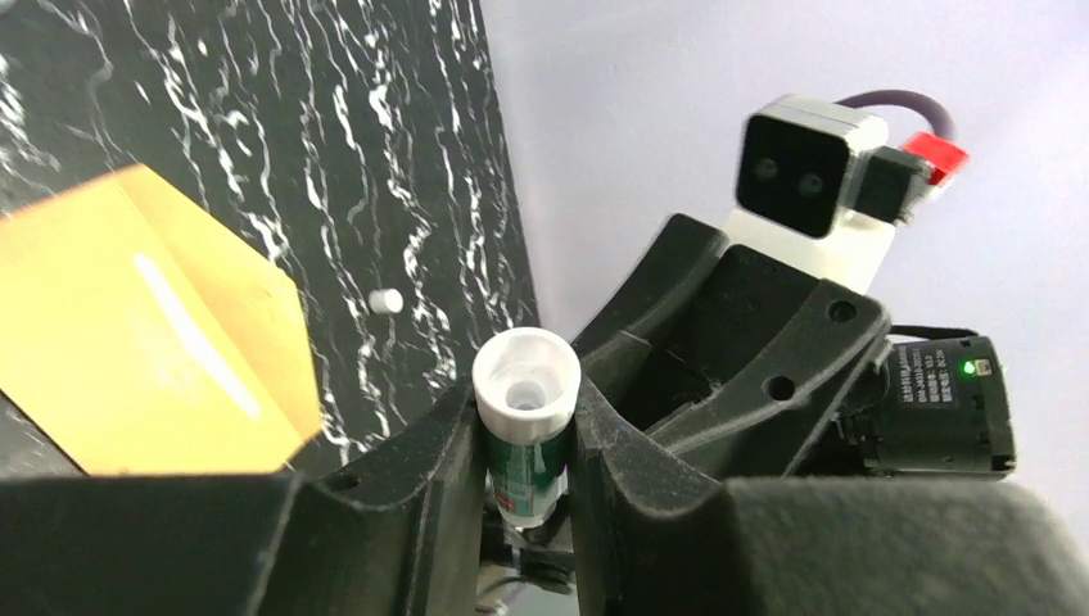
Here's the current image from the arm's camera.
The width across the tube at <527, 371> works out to 17 mm.
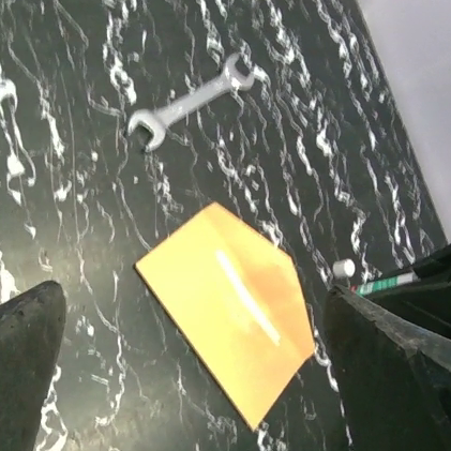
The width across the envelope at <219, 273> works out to 219 mm.
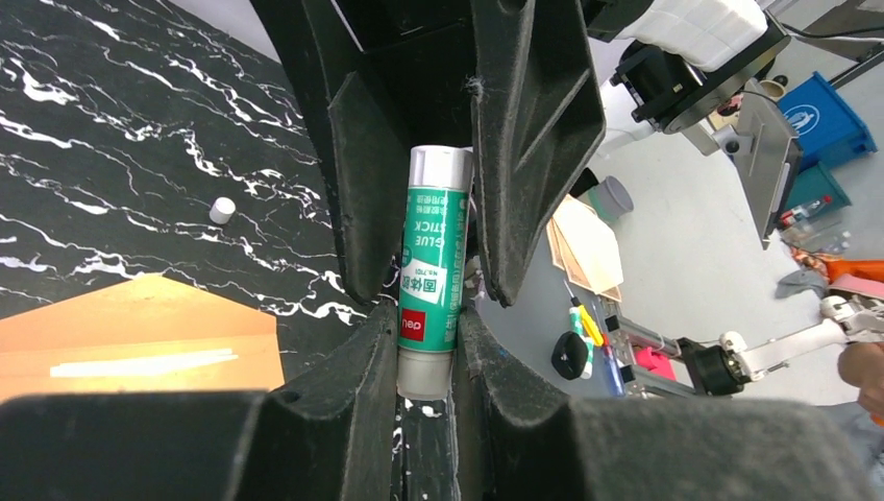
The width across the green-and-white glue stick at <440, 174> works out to 18 mm.
